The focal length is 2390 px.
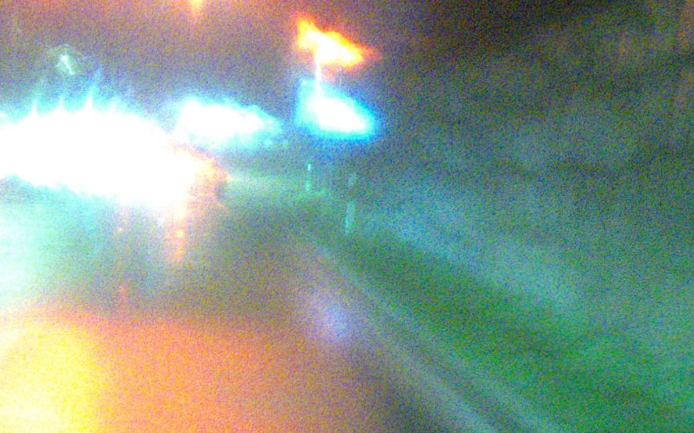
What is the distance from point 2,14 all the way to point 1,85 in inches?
65.4

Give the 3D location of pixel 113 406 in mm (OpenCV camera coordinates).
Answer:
(-1364, 1104, 13953)

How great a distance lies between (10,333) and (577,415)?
259 inches

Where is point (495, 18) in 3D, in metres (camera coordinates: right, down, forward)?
(2.87, -3.81, 46.35)

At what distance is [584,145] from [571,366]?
4.82 metres

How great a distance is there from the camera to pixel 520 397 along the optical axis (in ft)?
49.1

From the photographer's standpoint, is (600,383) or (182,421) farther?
(600,383)

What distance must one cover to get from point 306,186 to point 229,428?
3345 centimetres

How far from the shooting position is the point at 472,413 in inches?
554

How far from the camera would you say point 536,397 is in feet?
46.5

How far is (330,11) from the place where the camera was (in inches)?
1831

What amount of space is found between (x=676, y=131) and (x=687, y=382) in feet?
8.50

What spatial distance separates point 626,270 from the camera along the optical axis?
1709cm

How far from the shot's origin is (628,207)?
1777cm

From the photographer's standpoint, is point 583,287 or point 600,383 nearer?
point 600,383

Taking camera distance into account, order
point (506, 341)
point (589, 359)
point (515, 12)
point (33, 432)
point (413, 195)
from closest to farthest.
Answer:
point (33, 432)
point (589, 359)
point (506, 341)
point (413, 195)
point (515, 12)

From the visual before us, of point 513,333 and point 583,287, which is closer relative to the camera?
point 513,333

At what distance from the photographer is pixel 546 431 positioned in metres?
13.1

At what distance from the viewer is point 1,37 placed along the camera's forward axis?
55.7m

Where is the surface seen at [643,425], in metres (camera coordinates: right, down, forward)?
(1.53, 1.08, 12.45)

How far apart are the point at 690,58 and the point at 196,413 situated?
468cm

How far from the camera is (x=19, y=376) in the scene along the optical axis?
50.9 ft

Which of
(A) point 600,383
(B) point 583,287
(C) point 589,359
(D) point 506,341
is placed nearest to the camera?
(A) point 600,383
